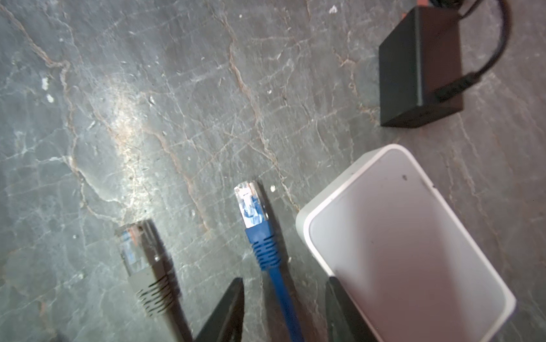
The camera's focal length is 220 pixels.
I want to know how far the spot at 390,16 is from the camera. 14.0 cm
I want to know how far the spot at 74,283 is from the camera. 11.4 cm
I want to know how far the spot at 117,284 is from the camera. 11.5 cm
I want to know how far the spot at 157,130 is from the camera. 12.2 cm
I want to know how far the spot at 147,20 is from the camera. 12.6 cm
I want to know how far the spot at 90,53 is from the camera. 12.2 cm
